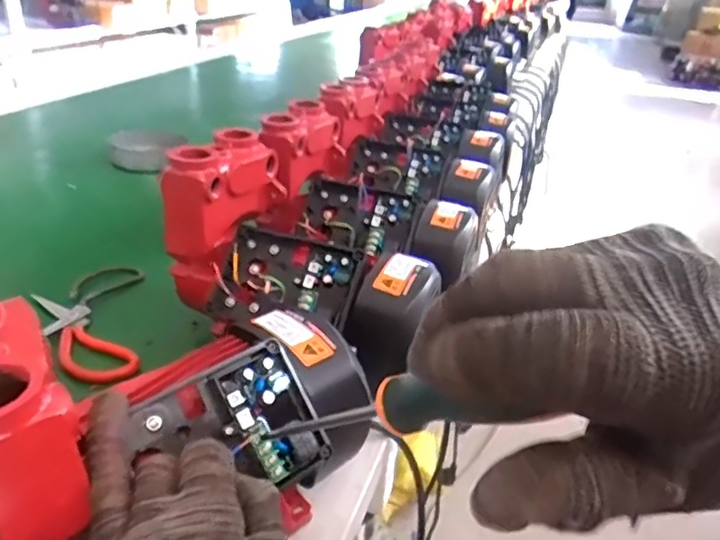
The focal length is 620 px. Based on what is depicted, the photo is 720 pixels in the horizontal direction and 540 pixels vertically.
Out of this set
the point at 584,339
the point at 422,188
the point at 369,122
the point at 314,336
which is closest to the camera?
the point at 584,339

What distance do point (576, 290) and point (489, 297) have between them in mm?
26

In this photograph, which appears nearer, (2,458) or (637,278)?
(637,278)

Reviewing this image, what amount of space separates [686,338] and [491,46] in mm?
1798

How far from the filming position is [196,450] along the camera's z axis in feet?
1.016

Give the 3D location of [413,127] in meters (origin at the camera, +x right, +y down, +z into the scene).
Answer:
(0.083, -0.221, 0.956)

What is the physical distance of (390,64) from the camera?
96.8 centimetres

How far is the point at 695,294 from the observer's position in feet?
0.575

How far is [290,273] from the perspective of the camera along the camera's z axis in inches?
22.22

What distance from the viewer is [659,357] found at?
159 millimetres

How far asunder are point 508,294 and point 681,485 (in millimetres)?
75

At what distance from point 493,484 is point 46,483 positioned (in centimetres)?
21.6

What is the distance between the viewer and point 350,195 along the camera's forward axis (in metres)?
0.684

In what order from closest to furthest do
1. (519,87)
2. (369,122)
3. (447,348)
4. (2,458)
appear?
(447,348), (2,458), (369,122), (519,87)

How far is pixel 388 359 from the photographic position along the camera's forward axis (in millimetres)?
531

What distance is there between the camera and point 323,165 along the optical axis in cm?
74.6

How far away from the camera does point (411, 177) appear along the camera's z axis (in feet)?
2.618

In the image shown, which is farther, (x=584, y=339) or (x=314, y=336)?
(x=314, y=336)

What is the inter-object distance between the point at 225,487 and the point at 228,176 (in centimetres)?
31.3

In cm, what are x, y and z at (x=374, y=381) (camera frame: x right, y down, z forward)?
(1.3, 9.9, 54.4)

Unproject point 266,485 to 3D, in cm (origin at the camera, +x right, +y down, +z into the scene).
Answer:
(-5.1, 11.8, 33.7)

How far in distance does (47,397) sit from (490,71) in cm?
142.9

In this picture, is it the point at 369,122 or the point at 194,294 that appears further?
the point at 369,122
